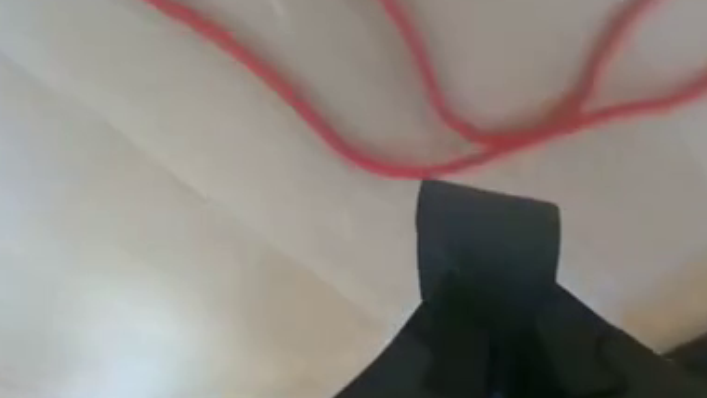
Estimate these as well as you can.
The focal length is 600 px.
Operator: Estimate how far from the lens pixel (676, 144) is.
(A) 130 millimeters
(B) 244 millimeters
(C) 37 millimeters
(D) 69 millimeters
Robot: A
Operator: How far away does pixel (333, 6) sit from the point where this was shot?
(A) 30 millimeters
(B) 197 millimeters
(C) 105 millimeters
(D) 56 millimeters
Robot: C
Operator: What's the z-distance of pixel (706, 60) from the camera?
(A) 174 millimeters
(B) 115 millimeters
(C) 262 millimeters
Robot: B
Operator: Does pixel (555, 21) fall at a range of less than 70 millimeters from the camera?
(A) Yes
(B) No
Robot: B
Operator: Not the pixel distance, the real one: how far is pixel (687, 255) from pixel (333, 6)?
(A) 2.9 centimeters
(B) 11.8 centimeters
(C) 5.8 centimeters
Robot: B
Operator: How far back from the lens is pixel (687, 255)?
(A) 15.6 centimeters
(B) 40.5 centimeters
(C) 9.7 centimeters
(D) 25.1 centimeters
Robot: A
